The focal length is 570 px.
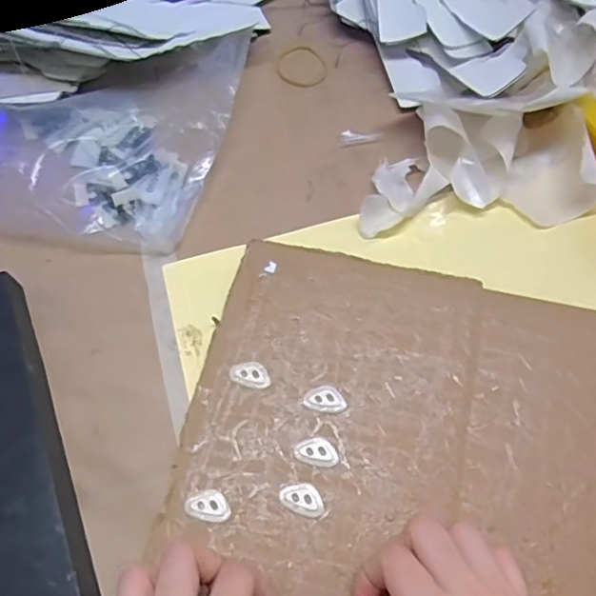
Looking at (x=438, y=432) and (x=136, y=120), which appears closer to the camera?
(x=438, y=432)

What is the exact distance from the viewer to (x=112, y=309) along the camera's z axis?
38.3 cm

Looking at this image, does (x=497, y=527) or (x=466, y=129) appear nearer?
(x=497, y=527)

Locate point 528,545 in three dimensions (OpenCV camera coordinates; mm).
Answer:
(125, 134, 309)

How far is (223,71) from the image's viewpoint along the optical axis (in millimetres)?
441

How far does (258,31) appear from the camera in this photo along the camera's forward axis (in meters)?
0.496

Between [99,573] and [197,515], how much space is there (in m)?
0.059

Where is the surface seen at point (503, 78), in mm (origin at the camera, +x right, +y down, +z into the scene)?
(147, -157, 407)

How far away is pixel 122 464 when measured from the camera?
1.102ft

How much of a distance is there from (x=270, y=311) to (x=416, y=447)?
0.124 m

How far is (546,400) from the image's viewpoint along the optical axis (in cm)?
34.4

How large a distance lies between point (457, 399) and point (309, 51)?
12.40 inches

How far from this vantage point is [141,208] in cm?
40.8

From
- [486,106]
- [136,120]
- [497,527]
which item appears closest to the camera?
[497,527]

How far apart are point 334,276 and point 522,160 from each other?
17.5 cm

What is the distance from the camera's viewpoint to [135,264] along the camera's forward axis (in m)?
0.397

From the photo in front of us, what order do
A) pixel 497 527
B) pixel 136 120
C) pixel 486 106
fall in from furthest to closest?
pixel 136 120 > pixel 486 106 > pixel 497 527

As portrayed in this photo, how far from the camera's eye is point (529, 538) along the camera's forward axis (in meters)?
0.311

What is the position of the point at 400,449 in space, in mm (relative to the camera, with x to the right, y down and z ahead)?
(60, 89, 334)

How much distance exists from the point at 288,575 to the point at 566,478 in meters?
0.165

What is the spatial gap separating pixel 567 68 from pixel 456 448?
0.878 ft

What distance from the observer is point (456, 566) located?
27.1 centimetres

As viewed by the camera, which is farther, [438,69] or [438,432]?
[438,69]
